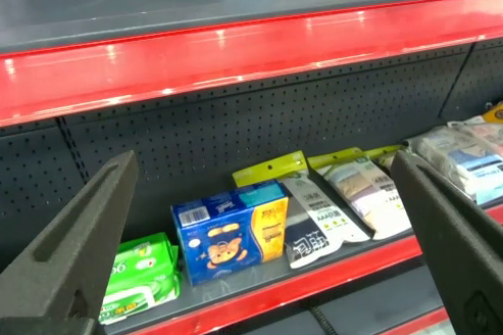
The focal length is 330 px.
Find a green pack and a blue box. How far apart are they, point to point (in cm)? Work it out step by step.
Green pack: at (142, 278), depth ≈ 44.3 cm
Blue box: at (225, 227), depth ≈ 46.4 cm
Offset across the image ≈ 12.9 cm
Depth offset = 46.4 - 44.3 = 2.1 cm
Total distance = √(offset across the image² + depth offset²) = √(12.9² + 2.1²) = 13.1 cm
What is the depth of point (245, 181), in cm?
67.3
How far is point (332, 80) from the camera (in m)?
0.646
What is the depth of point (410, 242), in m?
0.599
